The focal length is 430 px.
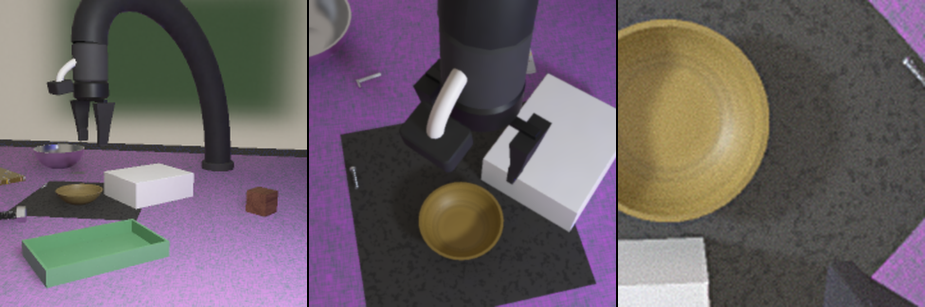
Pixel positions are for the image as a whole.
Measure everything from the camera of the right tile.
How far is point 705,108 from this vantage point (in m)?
0.214

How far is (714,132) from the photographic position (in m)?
0.217

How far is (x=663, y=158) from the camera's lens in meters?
0.215

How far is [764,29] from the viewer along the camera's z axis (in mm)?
215

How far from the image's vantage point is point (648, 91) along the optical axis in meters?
0.206

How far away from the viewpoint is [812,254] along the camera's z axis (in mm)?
248

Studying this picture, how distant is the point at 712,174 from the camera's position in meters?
0.214

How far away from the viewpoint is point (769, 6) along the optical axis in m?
0.213

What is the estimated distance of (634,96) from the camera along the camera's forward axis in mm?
205
